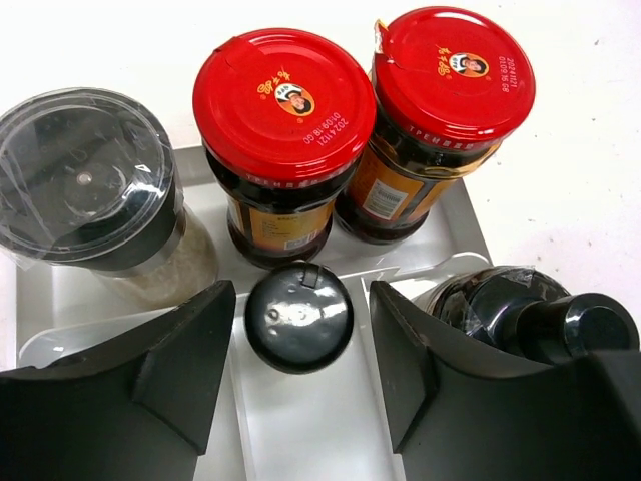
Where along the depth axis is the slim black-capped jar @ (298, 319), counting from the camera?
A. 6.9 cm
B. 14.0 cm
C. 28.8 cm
B.
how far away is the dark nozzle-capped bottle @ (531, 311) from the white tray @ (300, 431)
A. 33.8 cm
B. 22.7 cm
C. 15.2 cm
C.
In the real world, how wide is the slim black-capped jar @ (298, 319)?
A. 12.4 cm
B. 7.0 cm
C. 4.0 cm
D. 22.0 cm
C.
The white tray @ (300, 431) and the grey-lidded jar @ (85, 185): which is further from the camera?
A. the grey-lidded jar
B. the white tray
B.
